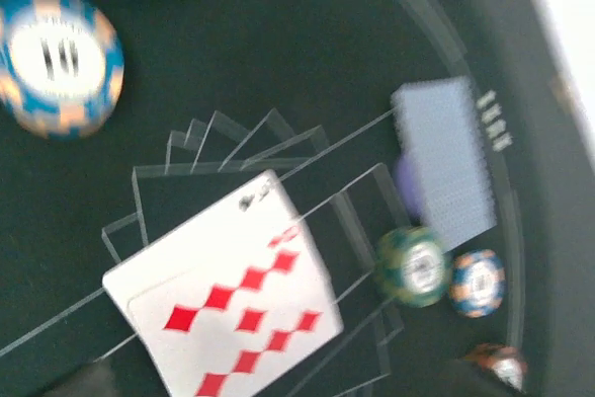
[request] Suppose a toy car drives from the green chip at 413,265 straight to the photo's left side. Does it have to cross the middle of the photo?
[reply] Yes
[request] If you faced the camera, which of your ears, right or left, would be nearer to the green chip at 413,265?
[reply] Left
